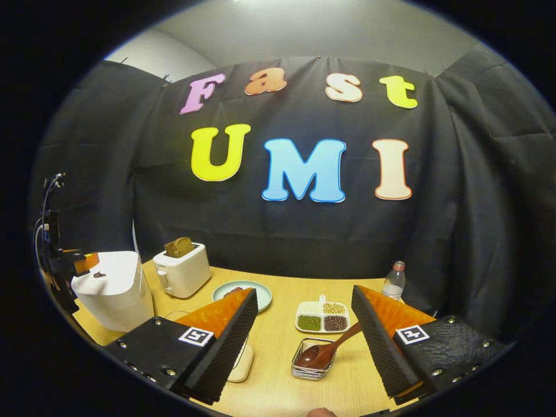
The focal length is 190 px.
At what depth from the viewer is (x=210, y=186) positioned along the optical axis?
840mm

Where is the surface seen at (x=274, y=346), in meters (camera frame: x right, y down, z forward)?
(-0.024, 0.380, 0.337)

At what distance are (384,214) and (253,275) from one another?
0.627 m

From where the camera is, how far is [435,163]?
1.903 feet

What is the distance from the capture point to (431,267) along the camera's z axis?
543 millimetres

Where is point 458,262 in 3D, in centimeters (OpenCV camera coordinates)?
(68.9, 23.8, 42.9)

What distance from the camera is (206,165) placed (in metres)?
0.829

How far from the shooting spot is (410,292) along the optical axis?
58.7 cm

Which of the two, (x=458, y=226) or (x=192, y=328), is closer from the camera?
(x=192, y=328)

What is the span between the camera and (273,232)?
0.801m

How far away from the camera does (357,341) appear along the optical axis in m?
0.317

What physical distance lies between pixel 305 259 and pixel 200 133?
0.863 m

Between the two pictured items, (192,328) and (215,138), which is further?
(215,138)

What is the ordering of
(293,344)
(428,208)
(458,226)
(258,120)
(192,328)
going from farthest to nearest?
(258,120)
(428,208)
(458,226)
(293,344)
(192,328)

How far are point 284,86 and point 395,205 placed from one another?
0.856 metres

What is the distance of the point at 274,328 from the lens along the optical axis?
0.409m

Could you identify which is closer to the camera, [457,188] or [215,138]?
[457,188]

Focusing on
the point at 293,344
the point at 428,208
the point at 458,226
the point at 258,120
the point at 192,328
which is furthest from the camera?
the point at 258,120

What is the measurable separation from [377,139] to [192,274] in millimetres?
967

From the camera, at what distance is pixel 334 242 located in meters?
0.744

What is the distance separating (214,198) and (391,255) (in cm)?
85.7

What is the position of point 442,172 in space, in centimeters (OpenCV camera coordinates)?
(70.0, -18.7, 55.6)

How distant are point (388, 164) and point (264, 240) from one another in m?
0.660
